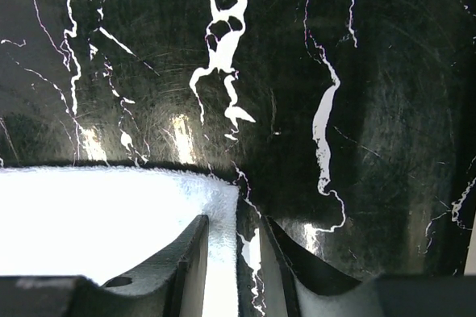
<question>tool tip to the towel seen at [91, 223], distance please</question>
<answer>Approximately 8.1 cm.</answer>
